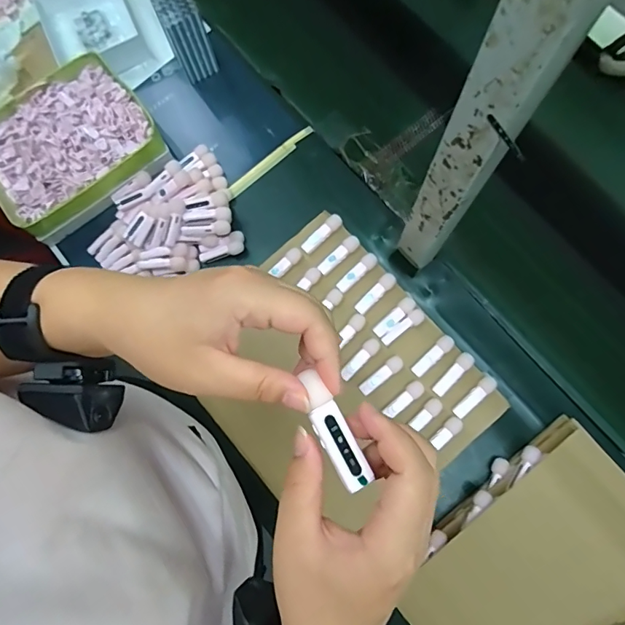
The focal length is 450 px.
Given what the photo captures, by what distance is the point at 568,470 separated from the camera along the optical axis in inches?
24.59

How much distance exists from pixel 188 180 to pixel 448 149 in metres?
0.396

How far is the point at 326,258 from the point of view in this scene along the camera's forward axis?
1.958ft

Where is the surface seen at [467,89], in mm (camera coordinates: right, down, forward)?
(100, -145, 293)

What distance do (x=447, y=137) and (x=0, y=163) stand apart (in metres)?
0.640

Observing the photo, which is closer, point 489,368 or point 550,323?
point 489,368

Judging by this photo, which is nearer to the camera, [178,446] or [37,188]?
[178,446]

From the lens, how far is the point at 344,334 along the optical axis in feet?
1.893

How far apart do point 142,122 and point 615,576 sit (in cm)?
84.1

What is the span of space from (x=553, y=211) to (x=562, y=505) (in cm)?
44.5

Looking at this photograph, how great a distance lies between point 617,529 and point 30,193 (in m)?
0.894

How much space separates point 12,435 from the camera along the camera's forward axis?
22.1cm

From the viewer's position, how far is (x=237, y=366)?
22.5 centimetres

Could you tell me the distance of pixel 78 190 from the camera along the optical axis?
2.075 feet

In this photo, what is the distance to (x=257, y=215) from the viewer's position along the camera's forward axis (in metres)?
0.676

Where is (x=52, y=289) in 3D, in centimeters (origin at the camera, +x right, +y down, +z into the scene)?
(-14.9, -1.3, 25.8)

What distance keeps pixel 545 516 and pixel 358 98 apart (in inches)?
29.38

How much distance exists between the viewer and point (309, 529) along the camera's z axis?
21.8 cm

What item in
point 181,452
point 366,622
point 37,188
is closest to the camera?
point 366,622

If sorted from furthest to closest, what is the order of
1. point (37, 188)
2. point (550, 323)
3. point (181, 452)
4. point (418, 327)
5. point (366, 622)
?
point (550, 323) → point (37, 188) → point (418, 327) → point (181, 452) → point (366, 622)

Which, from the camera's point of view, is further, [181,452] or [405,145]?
[405,145]

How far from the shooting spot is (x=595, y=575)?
0.541 metres

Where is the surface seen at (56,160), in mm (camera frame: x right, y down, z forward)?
(-357, -212, 629)
